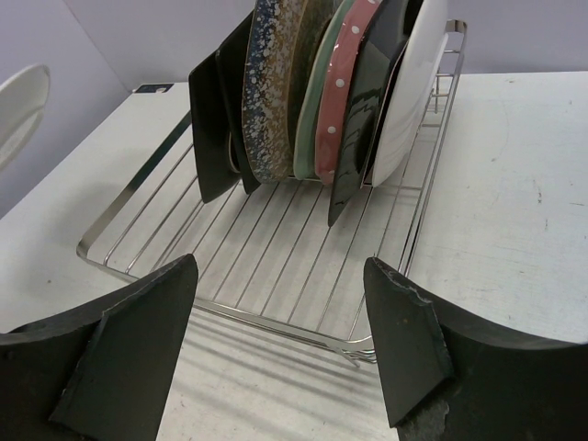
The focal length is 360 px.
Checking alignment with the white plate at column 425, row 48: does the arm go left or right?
right
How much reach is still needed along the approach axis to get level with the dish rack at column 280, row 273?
around 13.1 cm
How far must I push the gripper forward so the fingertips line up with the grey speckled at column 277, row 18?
around 19.9 cm
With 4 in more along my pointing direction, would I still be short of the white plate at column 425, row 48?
yes
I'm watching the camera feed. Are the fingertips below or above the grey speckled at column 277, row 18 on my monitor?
below
